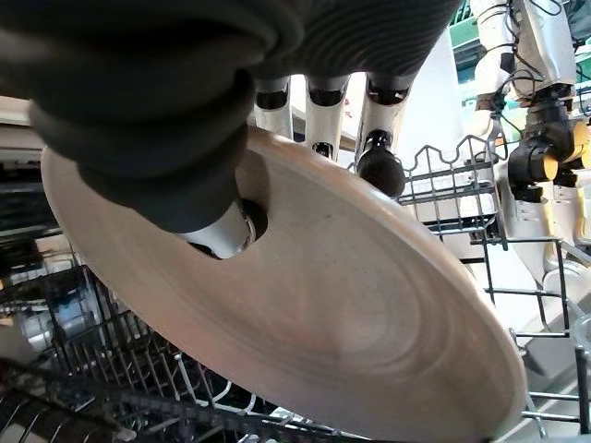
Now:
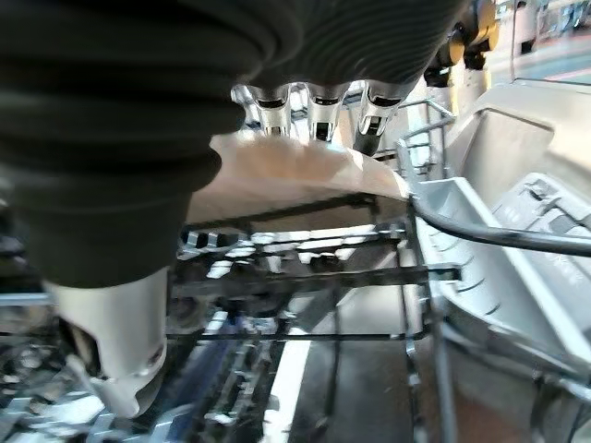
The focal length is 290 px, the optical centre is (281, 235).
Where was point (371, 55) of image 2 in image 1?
on the gripper
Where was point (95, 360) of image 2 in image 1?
on the gripper
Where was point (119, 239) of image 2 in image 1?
on the gripper
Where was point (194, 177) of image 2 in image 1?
on the gripper
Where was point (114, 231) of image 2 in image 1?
on the gripper
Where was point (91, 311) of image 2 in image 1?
moved
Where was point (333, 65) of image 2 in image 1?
on the gripper
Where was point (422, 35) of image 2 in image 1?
on the gripper
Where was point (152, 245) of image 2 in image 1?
on the gripper
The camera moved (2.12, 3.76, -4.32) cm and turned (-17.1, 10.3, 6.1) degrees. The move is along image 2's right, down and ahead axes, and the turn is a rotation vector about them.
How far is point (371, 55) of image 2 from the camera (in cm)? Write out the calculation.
Match in image 1: it moves with the camera, so can't triangulate
Estimated depth: about 8.0 cm
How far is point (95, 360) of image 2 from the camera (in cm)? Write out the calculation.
Match in image 1: it moves with the camera, so can't triangulate
Estimated depth: about 7.5 cm
